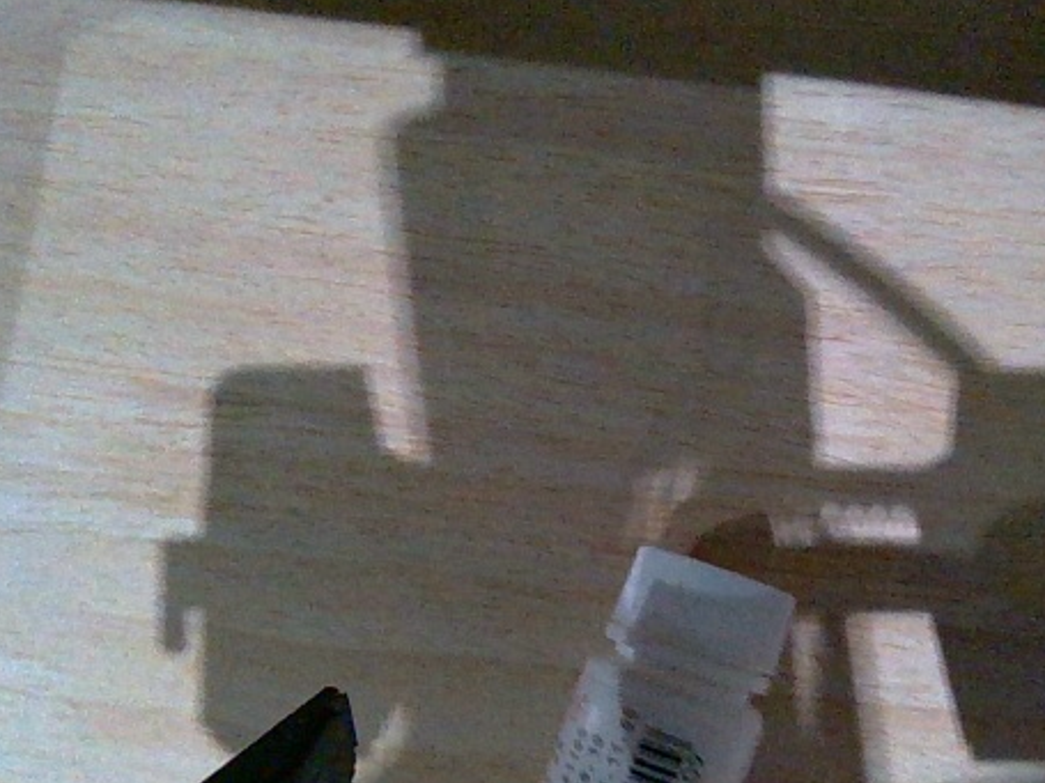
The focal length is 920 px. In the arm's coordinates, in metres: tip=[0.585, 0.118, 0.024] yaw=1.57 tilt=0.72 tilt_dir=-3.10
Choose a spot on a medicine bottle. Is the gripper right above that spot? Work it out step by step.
Medicine bottle: at (653, 763)
Spot straight below the gripper: (708, 721)
Gap right in the picture ≈ -0.008 m
Gap up in the picture ≈ -0.006 m
Picture right, in the arm's axes = (cos(yaw), sin(yaw)) = (cos(1.57), sin(1.57)) = (0.001, 1.000)
Picture up, in the arm's axes = (-sin(yaw), cos(yaw)) = (-1.000, 0.001)
Move = gap right · picture right + gap up · picture up = -0.008 · (0.001, 1.000) + (-0.006) · (-1.000, 0.001) = (0.006, -0.008) m
New position = tip + move = (0.585, 0.118) + (0.006, -0.008) = (0.591, 0.110) m
Length of the move = √(0.006² + (-0.008)²) = 0.010 m
Lined up (within 0.02 m)? 0.010 < 0.02, so yes
